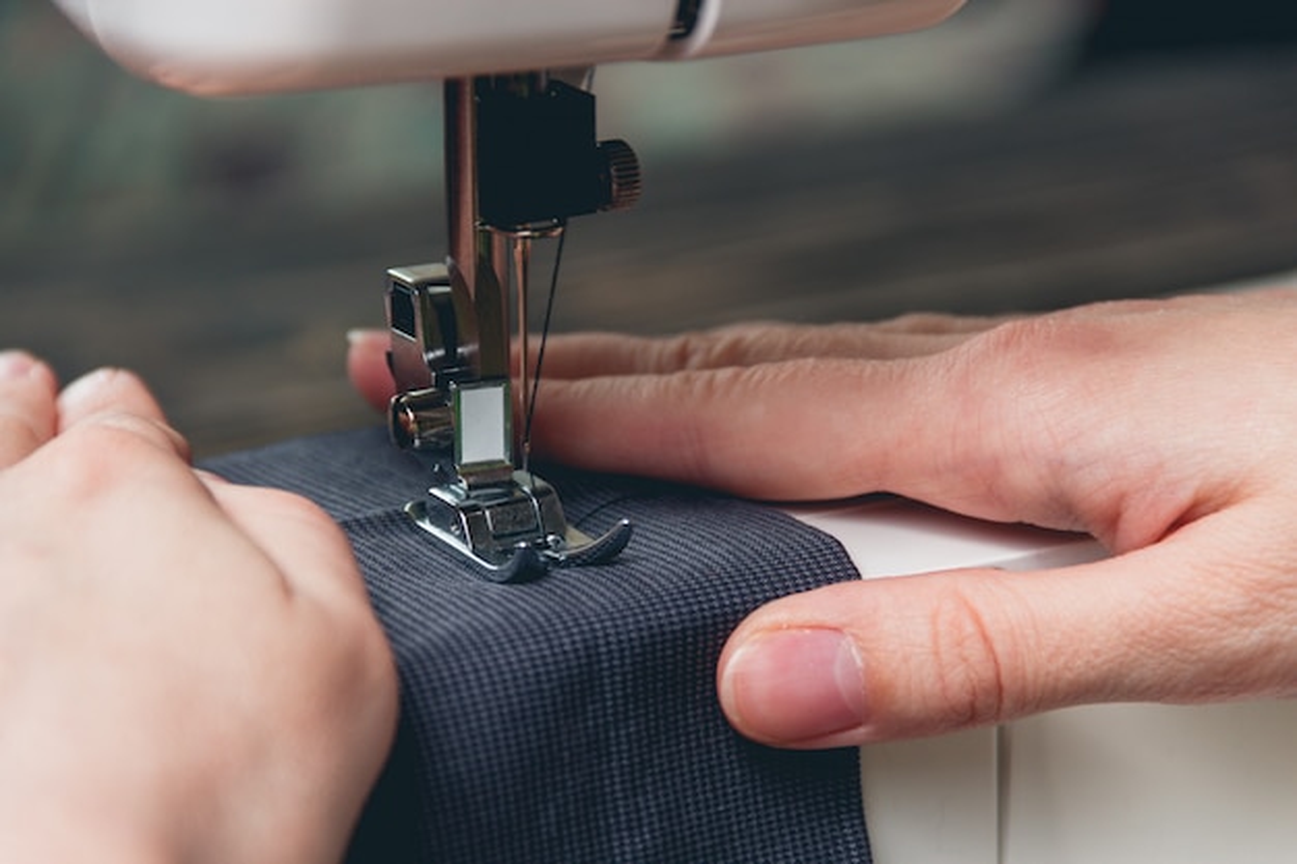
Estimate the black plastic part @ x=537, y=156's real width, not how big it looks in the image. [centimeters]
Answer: It measures about 1.5 cm.
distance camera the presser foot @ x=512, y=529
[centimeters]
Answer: 34.0 cm from the camera.
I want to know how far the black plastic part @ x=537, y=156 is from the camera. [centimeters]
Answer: Approximately 33.2 cm.
